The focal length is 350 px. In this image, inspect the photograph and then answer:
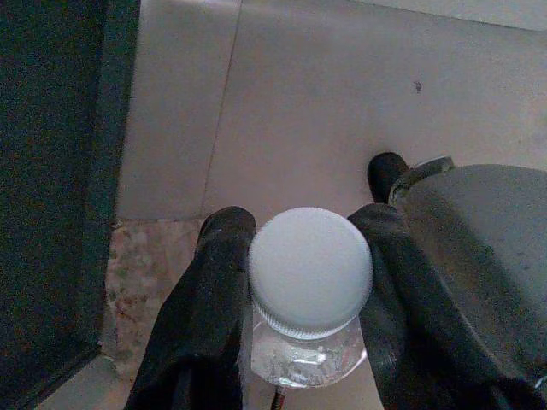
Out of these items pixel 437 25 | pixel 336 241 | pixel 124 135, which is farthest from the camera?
pixel 124 135

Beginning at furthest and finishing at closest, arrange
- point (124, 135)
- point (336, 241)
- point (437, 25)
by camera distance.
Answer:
point (124, 135) > point (437, 25) > point (336, 241)

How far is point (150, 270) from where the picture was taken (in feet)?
2.571

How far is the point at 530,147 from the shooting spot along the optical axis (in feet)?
1.937

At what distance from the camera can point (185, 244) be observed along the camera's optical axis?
0.752m

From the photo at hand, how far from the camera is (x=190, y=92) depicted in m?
0.690

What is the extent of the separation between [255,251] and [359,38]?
63.3cm

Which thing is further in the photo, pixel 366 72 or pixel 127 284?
pixel 127 284

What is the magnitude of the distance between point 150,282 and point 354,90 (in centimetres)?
59.5

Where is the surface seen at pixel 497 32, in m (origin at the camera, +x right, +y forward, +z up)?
(0.364, 0.572, 0.287)

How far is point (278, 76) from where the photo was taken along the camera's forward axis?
650 mm

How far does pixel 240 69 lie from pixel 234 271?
0.653 meters

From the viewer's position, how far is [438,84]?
1.971 ft

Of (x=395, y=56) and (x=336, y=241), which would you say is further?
(x=395, y=56)

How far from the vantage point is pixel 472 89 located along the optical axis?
0.593 m

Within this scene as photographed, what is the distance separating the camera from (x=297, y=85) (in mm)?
645

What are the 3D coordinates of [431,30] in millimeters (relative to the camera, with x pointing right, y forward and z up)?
(264, 590, 298)

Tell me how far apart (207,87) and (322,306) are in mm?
675

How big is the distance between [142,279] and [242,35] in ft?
1.852

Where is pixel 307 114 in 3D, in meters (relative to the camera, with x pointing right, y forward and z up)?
(0.057, 0.650, 0.170)

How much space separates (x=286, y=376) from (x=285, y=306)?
1.89 inches

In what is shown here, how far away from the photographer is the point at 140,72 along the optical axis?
0.704 meters
